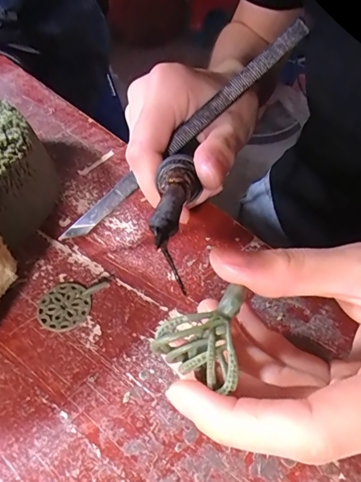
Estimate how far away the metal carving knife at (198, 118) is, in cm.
19.7
